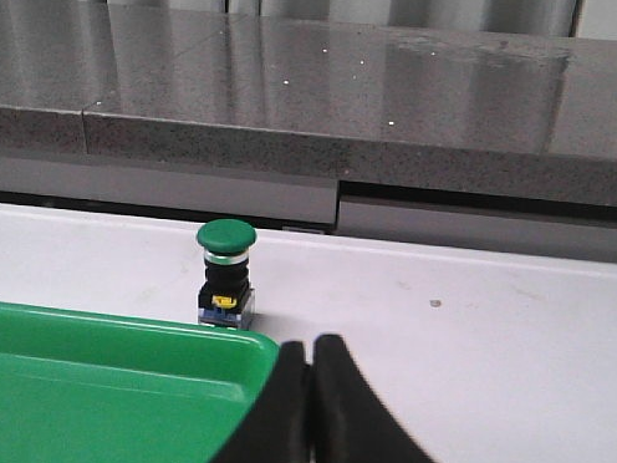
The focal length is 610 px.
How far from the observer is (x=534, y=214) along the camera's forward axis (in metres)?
0.531

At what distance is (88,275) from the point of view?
0.481 m

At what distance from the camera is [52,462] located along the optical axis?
31.8 centimetres

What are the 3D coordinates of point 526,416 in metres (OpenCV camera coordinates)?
(0.130, 0.109, 0.369)

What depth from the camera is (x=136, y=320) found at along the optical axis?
1.264 ft

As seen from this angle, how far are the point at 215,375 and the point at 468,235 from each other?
0.276 meters

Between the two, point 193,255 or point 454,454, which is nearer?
point 454,454

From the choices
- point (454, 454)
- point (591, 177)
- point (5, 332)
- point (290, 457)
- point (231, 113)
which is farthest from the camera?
point (231, 113)

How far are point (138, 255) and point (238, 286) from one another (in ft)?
0.484

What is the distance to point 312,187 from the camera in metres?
0.543

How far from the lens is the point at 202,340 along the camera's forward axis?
37.6 cm

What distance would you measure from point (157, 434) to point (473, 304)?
0.252 m

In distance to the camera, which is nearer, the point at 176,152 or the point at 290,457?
the point at 290,457

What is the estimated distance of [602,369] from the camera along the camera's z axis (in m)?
0.413

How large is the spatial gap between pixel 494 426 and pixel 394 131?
26.1 cm

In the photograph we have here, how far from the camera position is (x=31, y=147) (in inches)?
21.33

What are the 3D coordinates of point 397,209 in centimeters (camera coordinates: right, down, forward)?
(7.9, -1.9, 54.4)

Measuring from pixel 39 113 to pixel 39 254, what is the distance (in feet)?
0.401

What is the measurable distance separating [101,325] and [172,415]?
2.97 inches

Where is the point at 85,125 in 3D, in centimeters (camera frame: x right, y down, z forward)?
(-19.2, -9.2, 52.6)

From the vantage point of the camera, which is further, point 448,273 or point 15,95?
point 15,95

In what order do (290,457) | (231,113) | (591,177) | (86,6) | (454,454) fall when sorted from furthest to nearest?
(86,6) > (231,113) > (591,177) > (454,454) > (290,457)

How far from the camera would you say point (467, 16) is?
3.133 ft
